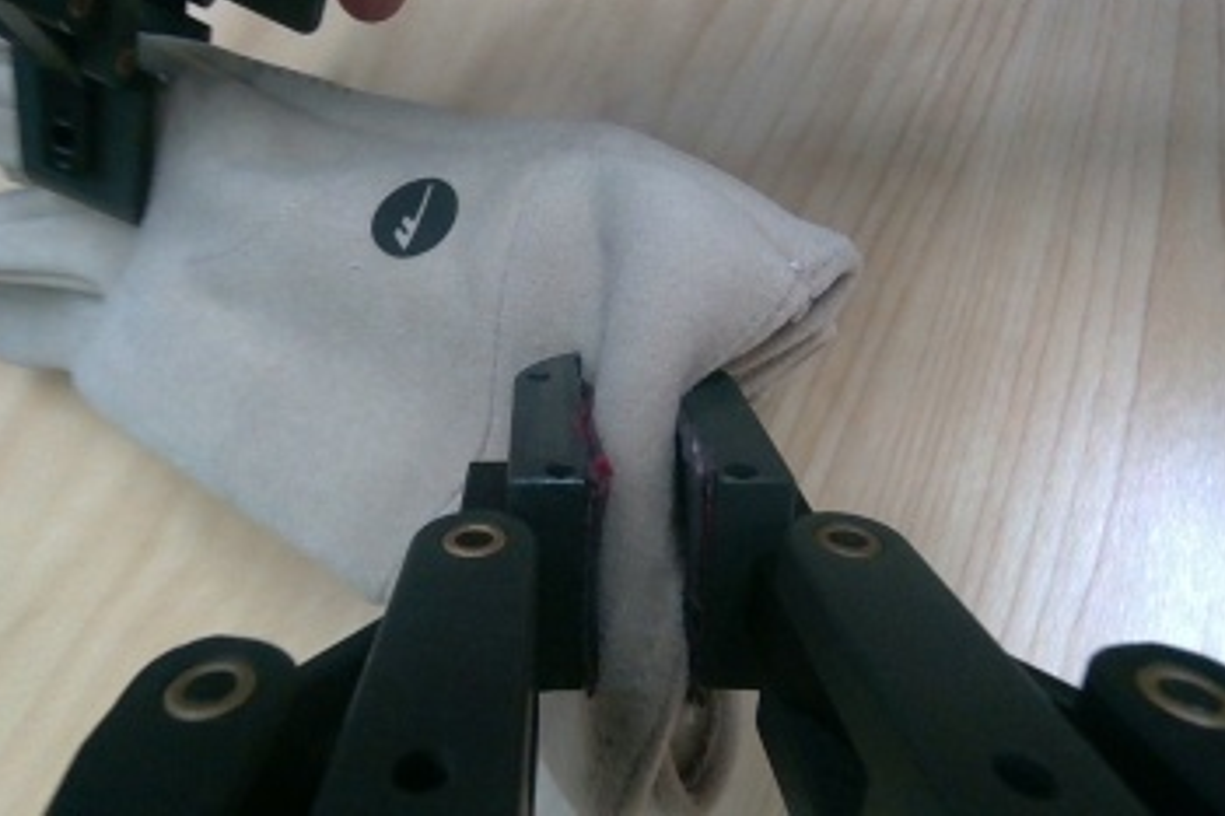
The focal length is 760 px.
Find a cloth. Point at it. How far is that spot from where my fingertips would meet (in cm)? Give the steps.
Where the fingertips would meet: pixel (611, 446), depth ~ 11.4 cm
Cloth: pixel (383, 246), depth ~ 14.9 cm
Forward = object depth - fingertip depth = 14.9 - 11.4 = 3.5 cm
Right of the fingertips ~ -4.1 cm
Down from the fingertips ~ -3.7 cm
Total distance = sqrt(forward**2 + right**2 + down**2) = sqrt(3.5**2 + (-4.1)**2 + (-3.7)**2) = 6.5 cm
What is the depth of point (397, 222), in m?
0.15
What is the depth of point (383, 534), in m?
0.14
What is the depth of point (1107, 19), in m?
0.15
